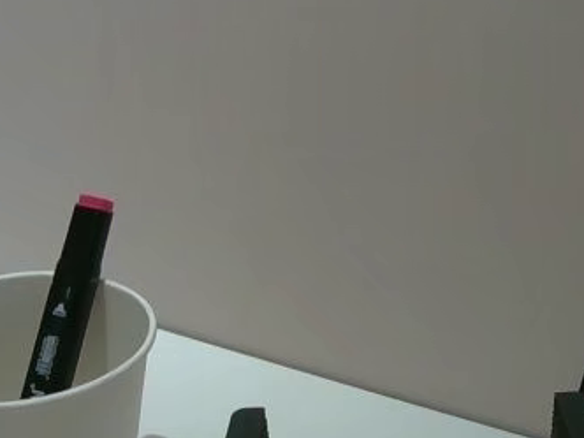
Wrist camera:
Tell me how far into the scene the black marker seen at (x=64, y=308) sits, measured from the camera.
I'd say 29.4 centimeters.
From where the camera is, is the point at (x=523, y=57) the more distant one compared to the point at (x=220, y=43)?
nope
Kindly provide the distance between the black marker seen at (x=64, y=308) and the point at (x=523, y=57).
Approximately 23.4 centimeters.
